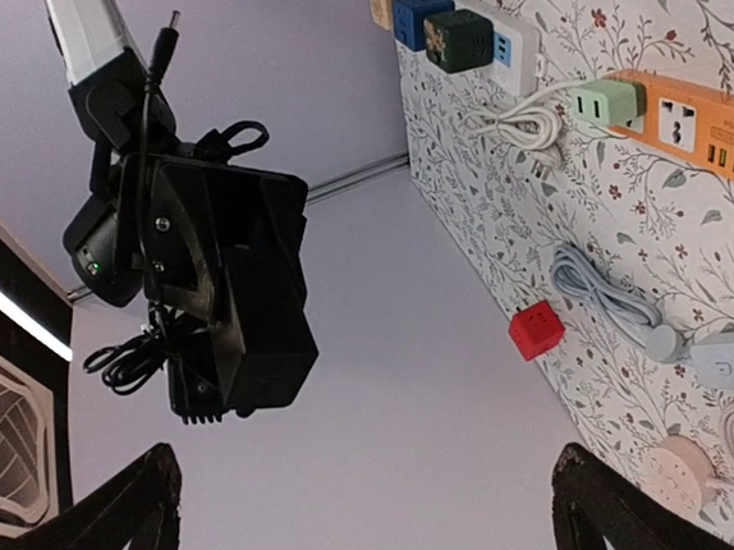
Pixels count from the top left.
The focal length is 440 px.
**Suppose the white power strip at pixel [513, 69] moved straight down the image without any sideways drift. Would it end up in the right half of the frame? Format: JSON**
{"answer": "yes"}

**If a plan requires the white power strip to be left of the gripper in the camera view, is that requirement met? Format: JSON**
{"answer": "no"}

